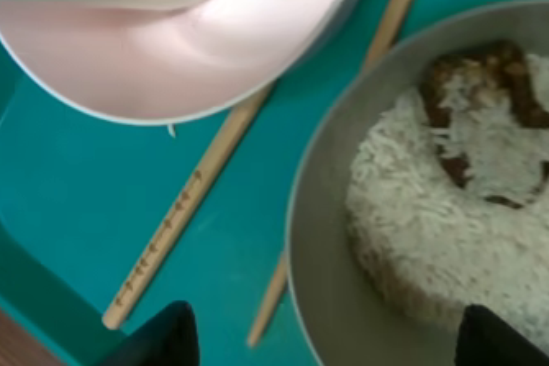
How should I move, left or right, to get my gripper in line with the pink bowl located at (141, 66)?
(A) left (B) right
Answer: (A) left
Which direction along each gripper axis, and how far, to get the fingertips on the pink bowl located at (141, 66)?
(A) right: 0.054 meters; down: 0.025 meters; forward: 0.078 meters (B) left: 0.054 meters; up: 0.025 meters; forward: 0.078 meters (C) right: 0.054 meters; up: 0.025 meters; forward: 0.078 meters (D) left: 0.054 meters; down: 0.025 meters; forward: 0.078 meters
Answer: (B) left: 0.054 meters; up: 0.025 meters; forward: 0.078 meters
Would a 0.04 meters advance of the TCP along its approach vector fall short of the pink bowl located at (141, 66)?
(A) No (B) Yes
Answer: (B) Yes
